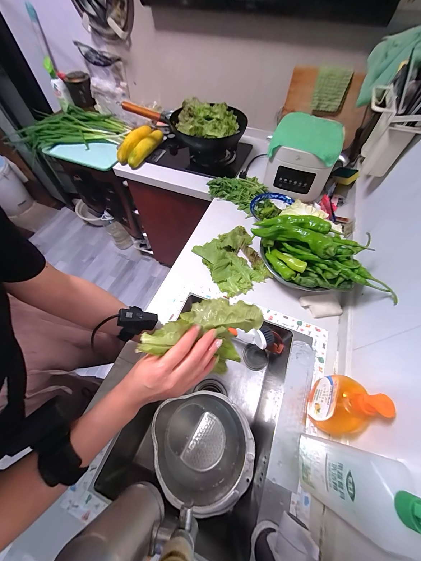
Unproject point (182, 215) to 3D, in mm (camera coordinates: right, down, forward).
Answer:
(-137, -322, 1020)

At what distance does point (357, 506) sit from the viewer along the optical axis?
0.266 meters

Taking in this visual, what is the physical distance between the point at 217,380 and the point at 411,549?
1.585 ft

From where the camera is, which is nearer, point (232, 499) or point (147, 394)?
point (147, 394)

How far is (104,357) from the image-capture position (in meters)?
0.660

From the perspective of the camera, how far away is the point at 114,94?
1.067 m

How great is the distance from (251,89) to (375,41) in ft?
1.350

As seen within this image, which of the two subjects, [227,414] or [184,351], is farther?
[227,414]

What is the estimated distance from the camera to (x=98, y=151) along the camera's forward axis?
993mm

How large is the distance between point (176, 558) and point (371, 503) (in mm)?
255

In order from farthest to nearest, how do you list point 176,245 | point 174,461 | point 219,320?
1. point 176,245
2. point 174,461
3. point 219,320

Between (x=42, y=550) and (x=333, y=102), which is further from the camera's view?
(x=333, y=102)

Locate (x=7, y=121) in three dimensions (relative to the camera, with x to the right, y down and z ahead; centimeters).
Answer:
(-123.7, -96.6, 126.0)

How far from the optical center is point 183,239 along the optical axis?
3.950 feet

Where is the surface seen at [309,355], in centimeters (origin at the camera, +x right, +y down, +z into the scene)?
(25.0, 18.9, 52.1)

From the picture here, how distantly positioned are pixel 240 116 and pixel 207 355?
99.0 centimetres

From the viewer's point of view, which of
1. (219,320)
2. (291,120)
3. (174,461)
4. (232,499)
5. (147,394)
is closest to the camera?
(147,394)

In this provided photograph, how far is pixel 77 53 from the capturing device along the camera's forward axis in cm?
100.6

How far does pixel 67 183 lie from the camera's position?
159.8 centimetres

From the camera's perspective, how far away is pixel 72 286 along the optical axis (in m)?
0.363

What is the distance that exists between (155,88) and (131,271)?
3.538ft

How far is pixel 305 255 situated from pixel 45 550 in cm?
76.4

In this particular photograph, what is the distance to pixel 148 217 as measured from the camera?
3.857 ft
